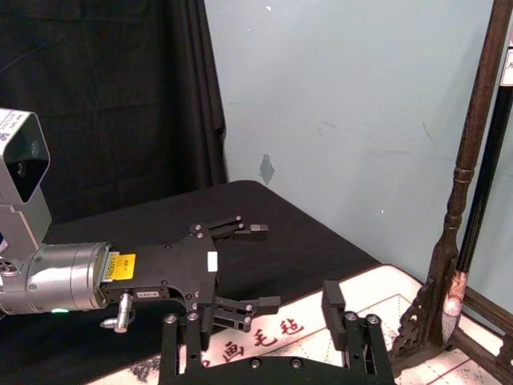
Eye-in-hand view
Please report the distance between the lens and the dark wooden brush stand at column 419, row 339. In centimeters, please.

30.0

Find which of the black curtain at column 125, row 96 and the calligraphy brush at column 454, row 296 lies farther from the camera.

black curtain

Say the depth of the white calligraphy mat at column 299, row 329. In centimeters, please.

36.4

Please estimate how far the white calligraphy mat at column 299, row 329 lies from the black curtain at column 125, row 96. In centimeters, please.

67.9

